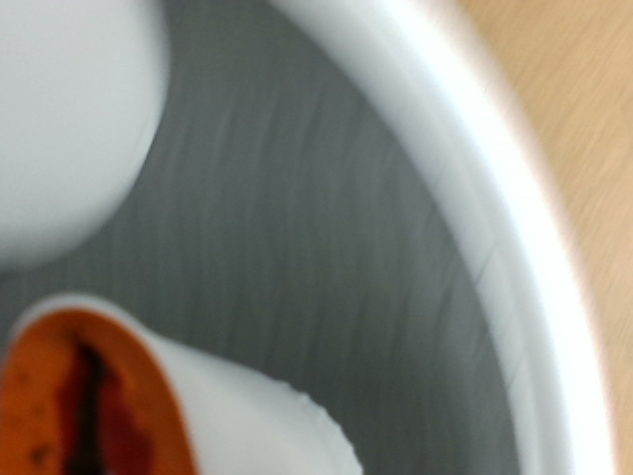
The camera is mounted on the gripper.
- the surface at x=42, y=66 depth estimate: 130 mm.
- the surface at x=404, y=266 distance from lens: 140 mm.
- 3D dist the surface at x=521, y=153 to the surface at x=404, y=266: 213 mm.
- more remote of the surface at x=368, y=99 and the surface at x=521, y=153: The surface at x=521, y=153.
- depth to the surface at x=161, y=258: 138 mm.
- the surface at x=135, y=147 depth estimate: 136 mm.
